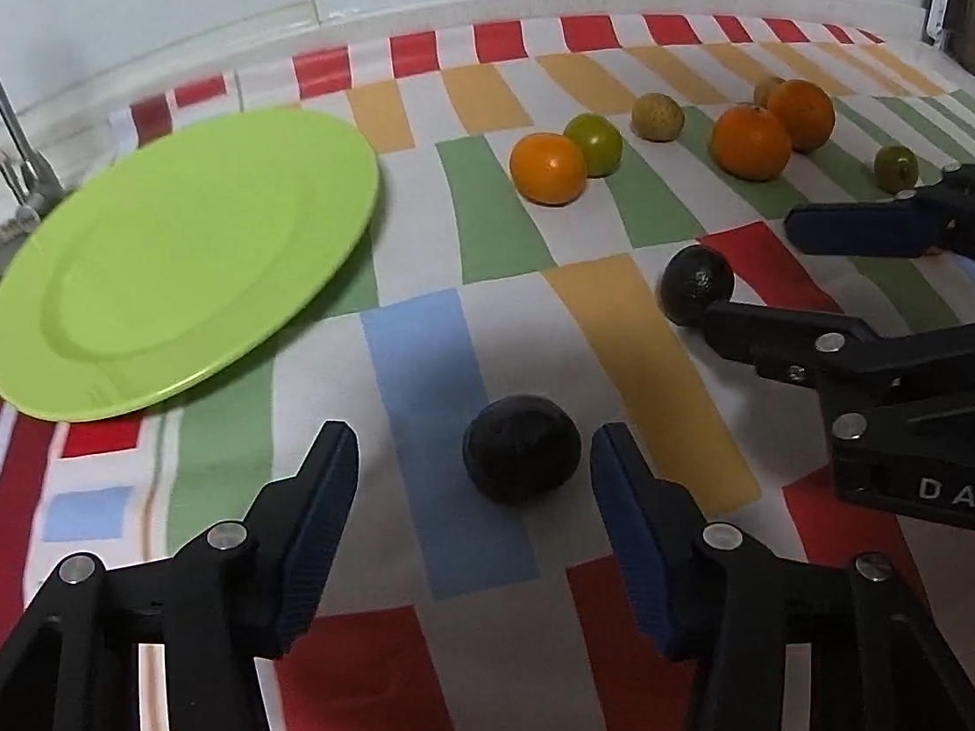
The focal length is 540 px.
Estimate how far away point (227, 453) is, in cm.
15.7
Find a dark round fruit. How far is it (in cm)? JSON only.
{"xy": [521, 446], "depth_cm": 12.9}
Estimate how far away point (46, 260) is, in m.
0.228
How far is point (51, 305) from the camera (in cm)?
20.9
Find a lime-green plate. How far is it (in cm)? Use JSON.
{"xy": [209, 237], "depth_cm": 23.5}
